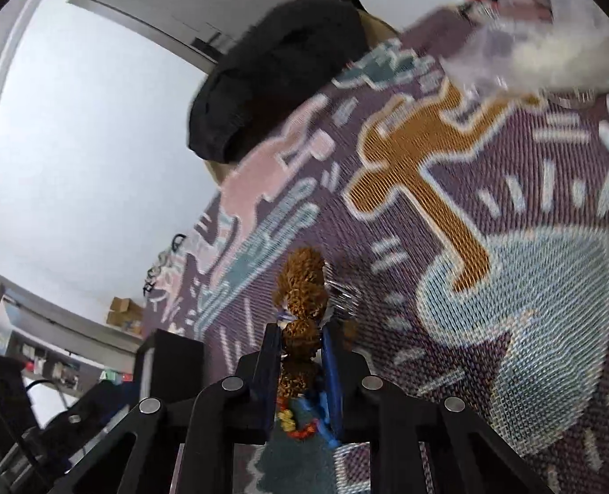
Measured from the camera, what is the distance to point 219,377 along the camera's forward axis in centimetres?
23.9

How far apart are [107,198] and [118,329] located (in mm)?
1484

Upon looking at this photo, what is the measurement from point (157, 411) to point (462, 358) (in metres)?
0.126

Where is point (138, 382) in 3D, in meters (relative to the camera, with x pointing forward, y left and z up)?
(0.282, 0.222, -0.179)

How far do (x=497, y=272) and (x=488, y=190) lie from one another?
0.050 m

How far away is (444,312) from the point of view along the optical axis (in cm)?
12.3

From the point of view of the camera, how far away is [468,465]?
0.040m

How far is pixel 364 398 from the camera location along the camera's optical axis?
0.072 m

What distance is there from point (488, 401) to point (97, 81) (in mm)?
1906

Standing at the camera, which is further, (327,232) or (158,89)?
(158,89)

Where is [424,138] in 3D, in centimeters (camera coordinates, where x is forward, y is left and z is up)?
(18.3, -9.1, 8.4)

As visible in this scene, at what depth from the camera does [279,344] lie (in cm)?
10.6

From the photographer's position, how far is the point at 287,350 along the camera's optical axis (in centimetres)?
11.9

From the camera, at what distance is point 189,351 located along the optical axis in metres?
0.273

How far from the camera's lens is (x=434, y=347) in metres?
0.118

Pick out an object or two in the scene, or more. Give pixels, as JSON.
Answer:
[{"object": "brown bracelet", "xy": [302, 294]}]

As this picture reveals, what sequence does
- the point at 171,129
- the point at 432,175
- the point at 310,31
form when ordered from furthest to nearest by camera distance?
the point at 171,129 → the point at 310,31 → the point at 432,175

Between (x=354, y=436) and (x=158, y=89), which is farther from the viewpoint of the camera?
(x=158, y=89)
